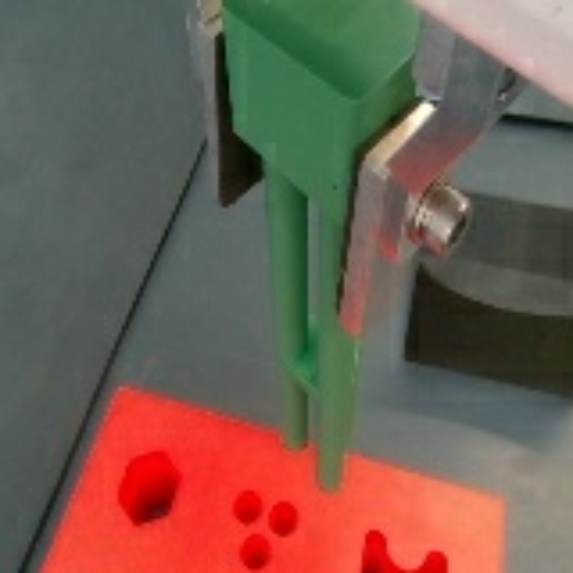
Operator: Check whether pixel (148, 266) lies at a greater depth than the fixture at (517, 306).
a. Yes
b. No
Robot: a
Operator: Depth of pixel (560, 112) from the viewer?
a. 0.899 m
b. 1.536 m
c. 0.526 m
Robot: c
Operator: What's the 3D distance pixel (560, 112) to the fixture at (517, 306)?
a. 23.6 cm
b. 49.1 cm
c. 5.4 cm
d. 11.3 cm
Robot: a
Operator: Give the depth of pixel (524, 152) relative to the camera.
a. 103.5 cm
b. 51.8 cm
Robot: b
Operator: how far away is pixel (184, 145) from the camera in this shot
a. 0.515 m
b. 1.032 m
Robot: a
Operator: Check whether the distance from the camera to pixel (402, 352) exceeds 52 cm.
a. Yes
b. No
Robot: b
